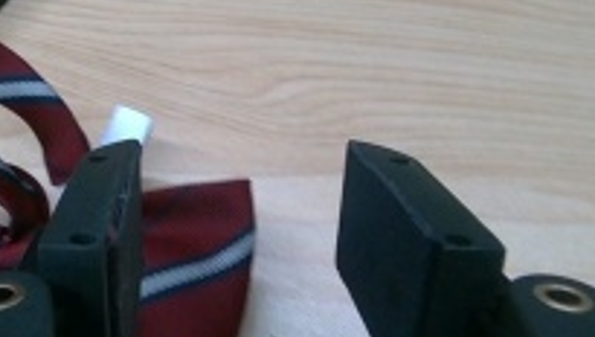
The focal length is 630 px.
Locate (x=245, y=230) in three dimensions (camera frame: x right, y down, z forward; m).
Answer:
(-0.011, 0.013, 0.133)

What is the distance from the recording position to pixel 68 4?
230 mm

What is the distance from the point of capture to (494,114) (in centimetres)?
19.9

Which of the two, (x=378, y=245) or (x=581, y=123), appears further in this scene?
(x=581, y=123)

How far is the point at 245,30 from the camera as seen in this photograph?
0.726 ft

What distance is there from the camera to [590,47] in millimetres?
216

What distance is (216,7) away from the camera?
228 millimetres

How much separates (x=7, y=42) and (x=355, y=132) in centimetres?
13.0

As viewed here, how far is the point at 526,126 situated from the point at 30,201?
0.141m

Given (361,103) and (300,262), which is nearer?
(300,262)

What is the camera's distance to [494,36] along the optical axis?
220 mm

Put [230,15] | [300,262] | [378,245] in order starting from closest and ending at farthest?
[378,245], [300,262], [230,15]

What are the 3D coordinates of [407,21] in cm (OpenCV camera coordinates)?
(3.6, -5.0, 22.4)

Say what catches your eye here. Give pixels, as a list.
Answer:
- bow tie [187,245]

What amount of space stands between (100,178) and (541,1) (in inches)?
7.43

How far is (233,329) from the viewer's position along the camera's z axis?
5.15 inches

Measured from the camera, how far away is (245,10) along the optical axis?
8.96 inches
